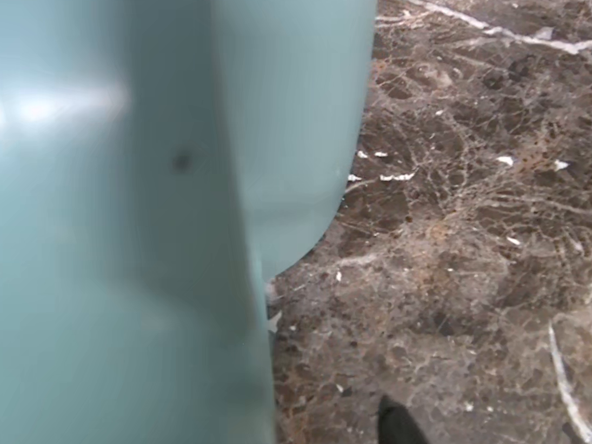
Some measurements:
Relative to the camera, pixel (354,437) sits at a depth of 14.1 centimeters.
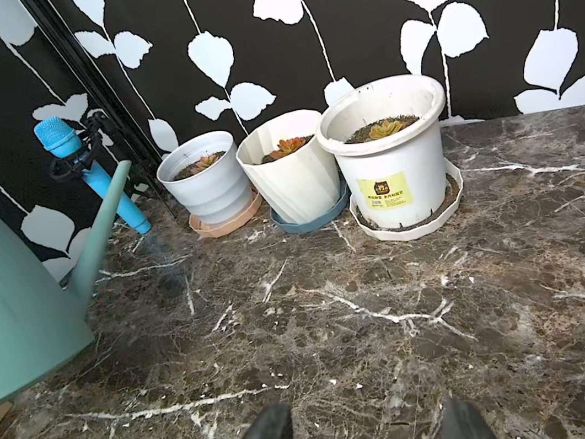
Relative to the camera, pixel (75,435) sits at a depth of 49.6 centimeters.
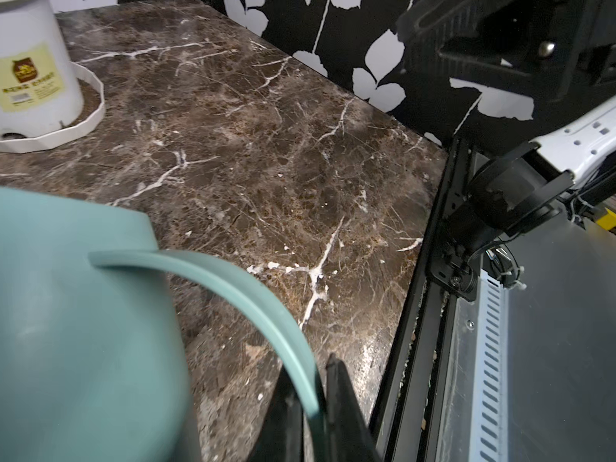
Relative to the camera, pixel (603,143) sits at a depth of 27.4 centimeters.
